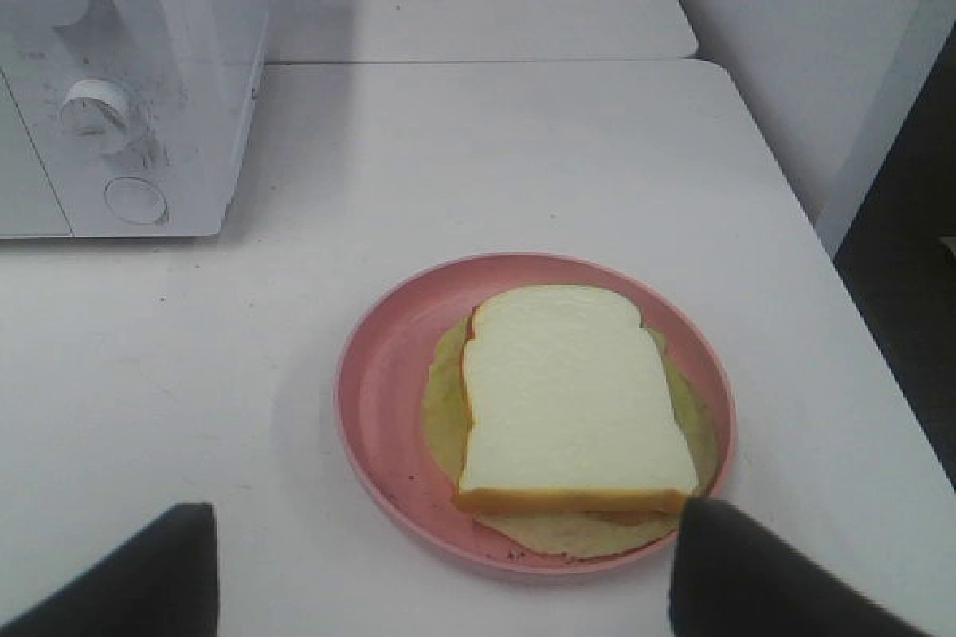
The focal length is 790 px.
Determine the axial distance between the fingertips and the sandwich at [574, 400].
Answer:
About 249 mm.
Where along the depth axis is the pink plate at [376, 384], counting from the camera?
Answer:
About 446 mm.
Sideways distance, fingertips to the pink plate at [376, 384]?
Answer:
32 mm to the left.
